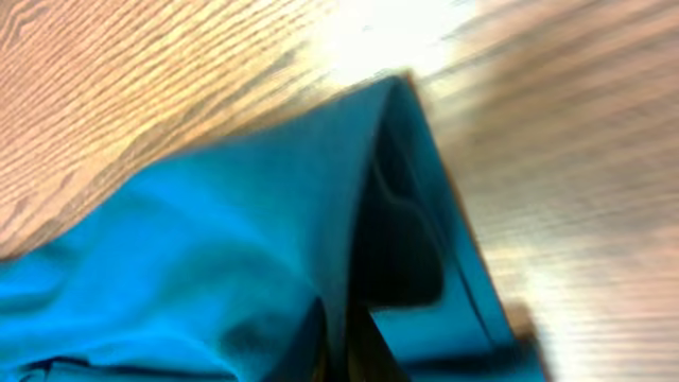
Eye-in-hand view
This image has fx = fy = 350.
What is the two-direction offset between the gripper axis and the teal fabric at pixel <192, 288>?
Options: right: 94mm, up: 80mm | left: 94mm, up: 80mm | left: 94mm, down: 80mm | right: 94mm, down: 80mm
left: 94mm, down: 80mm
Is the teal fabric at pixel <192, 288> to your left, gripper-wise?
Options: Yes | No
Yes
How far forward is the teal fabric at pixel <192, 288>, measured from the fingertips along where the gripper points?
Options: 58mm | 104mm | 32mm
104mm
